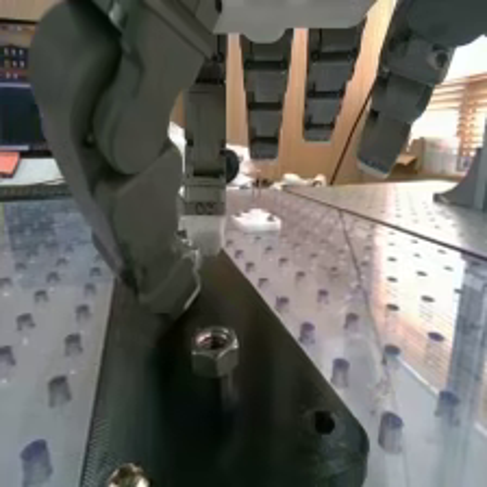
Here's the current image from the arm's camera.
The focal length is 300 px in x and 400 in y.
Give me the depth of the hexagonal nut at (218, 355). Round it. Its depth is about 8 centimeters.
